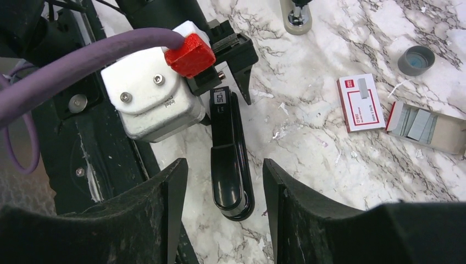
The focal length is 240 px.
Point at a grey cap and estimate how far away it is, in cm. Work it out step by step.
Pixel: (416, 60)
Edge pixels: (406, 50), (426, 70)
Apparent span = sqrt((426 - 406)**2 + (70 - 50)**2) = 28 px
Actual span ~ 3.2 cm
Distance from the camera = focal length * actual span / apparent span = 240 * 3.2 / 28 = 27.4 cm
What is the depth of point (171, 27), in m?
0.176
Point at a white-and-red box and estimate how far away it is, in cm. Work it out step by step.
Pixel: (361, 106)
Edge pixels: (355, 75), (366, 130)
Apparent span = sqrt((366 - 355)**2 + (130 - 75)**2) = 56 px
Actual span ~ 6.8 cm
Distance from the camera = focal length * actual span / apparent span = 240 * 6.8 / 56 = 29.1 cm
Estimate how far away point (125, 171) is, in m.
0.313
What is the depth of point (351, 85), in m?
0.284
